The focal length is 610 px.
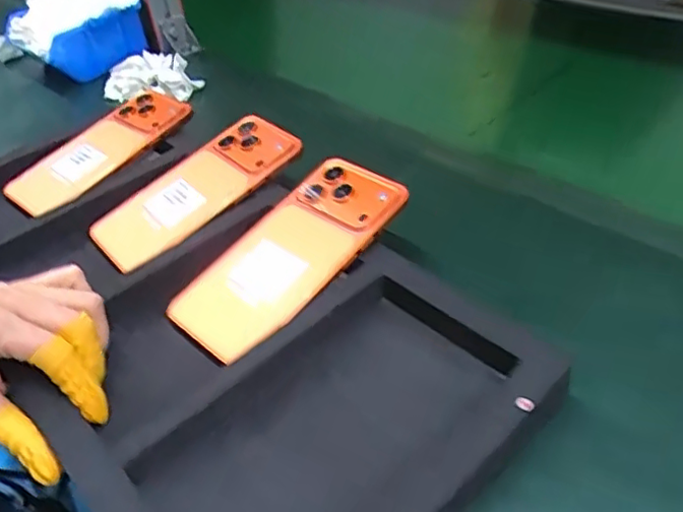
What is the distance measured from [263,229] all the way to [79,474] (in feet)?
0.607

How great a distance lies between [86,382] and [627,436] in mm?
287

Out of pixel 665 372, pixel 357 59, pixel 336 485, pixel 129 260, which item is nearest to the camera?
pixel 336 485

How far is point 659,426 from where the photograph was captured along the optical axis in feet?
1.055

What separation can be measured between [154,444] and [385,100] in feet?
2.687

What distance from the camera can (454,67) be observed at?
846 mm

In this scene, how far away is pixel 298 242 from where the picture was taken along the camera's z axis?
1.303ft

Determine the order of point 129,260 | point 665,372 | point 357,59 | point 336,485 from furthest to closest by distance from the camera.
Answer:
point 357,59, point 129,260, point 665,372, point 336,485

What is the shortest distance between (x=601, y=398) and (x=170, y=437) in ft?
0.762

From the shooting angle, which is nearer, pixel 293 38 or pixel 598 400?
pixel 598 400

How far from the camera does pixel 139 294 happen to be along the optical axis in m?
0.409

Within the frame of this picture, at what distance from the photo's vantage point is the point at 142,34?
0.705 metres

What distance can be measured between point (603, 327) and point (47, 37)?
1.974 ft

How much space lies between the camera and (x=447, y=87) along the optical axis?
905 millimetres

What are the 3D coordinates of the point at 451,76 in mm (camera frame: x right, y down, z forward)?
(156, -254, 869)

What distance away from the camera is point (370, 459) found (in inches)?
12.50

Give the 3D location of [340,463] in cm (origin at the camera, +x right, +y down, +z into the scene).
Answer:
(0.0, 10.8, 31.8)

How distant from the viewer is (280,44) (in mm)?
1106

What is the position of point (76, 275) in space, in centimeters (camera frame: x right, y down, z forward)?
(-16.0, 1.2, 37.0)

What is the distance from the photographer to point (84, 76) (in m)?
0.694

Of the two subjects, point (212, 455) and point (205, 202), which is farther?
point (205, 202)

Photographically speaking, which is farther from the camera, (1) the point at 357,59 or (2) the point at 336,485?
(1) the point at 357,59

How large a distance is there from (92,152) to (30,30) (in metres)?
0.252
